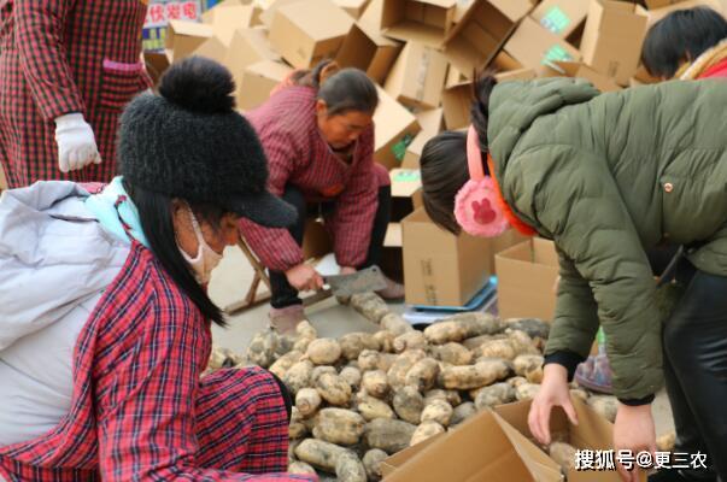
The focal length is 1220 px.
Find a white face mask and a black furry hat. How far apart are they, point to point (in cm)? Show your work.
White face mask: pixel (203, 256), depth: about 186.2 cm
Black furry hat: pixel (199, 145), depth: about 179.9 cm
Offset across the image: about 16.5 cm
Depth offset = 186.2 - 179.9 = 6.3 cm
Total distance = sqrt(offset across the image^2 + depth offset^2) = sqrt(16.5^2 + 6.3^2) = 17.7 cm
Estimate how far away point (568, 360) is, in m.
2.107
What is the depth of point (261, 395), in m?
2.114
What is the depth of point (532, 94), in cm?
198.4
